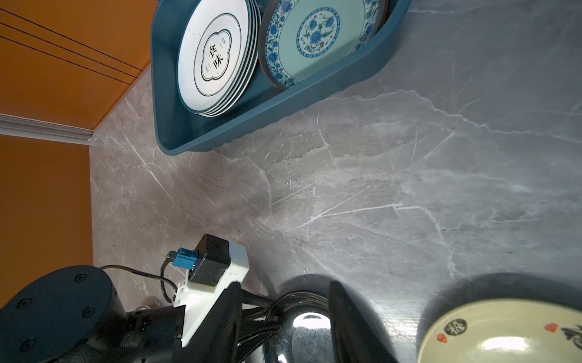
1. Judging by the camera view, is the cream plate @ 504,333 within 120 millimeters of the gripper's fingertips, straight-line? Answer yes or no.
no
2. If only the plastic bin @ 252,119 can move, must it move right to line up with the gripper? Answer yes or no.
yes
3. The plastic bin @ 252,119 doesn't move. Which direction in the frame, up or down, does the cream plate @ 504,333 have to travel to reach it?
up
